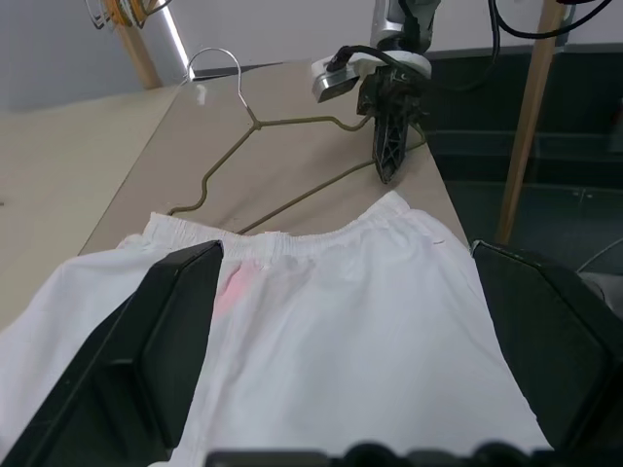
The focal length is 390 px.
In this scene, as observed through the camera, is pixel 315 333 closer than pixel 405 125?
Yes

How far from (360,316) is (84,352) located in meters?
0.226

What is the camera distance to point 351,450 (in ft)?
0.181

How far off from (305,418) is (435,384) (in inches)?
3.23

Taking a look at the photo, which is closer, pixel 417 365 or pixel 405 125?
pixel 417 365

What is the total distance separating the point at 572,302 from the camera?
0.069 metres

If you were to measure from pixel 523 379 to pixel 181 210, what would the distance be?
1.316 feet

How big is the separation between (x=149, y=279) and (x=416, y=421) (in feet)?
0.658

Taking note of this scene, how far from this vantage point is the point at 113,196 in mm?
486

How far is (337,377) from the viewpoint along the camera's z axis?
0.246 metres

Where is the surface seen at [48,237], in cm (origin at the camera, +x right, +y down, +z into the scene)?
(-30.4, 0.4, 44.3)

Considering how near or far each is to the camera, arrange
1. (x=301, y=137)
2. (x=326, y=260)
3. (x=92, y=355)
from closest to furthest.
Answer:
(x=92, y=355) → (x=326, y=260) → (x=301, y=137)

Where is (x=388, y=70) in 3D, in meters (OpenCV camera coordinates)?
(0.074, -0.156, 0.365)

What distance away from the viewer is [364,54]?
369 mm

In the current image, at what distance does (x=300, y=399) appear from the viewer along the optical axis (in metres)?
0.239

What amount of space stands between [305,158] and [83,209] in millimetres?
282

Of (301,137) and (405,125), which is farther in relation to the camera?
(301,137)

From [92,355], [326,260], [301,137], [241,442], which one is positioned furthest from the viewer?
[301,137]

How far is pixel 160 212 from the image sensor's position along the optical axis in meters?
0.439

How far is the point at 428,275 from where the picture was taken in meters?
0.287

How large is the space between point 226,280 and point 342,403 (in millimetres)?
136

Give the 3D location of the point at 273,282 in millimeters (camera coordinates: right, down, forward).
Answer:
(-30, 37, 302)

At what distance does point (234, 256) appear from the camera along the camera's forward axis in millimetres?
333
